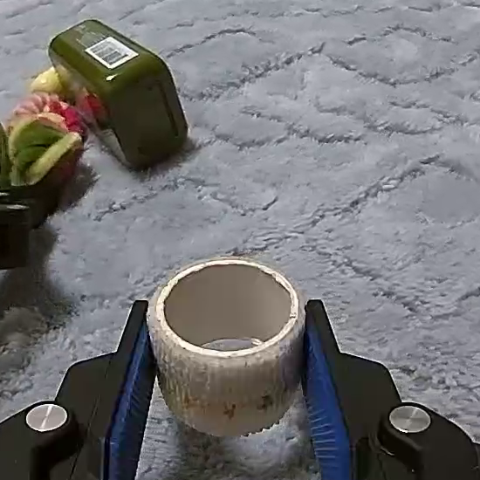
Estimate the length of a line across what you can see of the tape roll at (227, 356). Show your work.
True size ≈ 3.9 cm
Opposite edges: (220, 436), (230, 257)
Apparent size = √((230 − 220)² + (436 − 257)²) = 179 px
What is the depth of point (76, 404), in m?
0.08
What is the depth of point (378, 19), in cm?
29.1
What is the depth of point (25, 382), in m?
0.15
